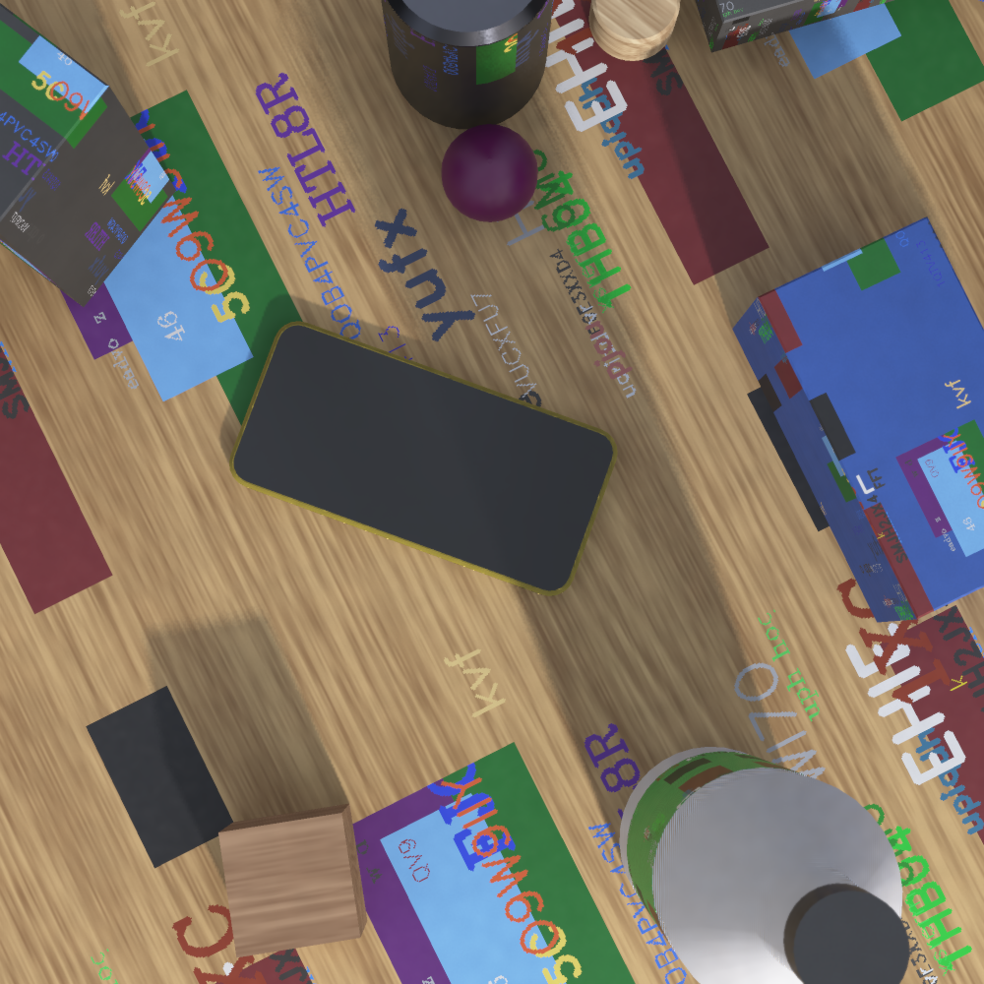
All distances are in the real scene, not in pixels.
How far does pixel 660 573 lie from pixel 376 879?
6.74 inches

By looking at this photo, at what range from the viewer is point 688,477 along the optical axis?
821 mm

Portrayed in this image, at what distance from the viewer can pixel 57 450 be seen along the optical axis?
2.689ft

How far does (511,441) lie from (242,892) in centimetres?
21.0

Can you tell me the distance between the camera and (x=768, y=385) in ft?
2.644

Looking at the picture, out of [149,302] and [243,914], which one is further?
[149,302]

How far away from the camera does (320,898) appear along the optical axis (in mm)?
758

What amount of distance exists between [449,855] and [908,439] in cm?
25.0

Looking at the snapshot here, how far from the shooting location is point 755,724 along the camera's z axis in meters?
0.813

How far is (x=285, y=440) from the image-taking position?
812 mm

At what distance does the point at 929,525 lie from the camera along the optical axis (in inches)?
29.29

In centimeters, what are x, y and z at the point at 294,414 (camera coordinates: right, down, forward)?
(-8.1, -3.2, 81.3)

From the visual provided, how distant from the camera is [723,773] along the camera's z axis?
0.666 metres

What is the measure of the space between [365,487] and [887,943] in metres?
0.359

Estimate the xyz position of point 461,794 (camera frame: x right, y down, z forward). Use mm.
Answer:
(-13, 124, 809)

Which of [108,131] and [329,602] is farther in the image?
[329,602]

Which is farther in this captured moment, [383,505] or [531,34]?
[383,505]

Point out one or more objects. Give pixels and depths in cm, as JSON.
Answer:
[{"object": "phone", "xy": [423, 459], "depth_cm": 81.2}, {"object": "ball", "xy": [489, 173], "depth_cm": 79.1}]
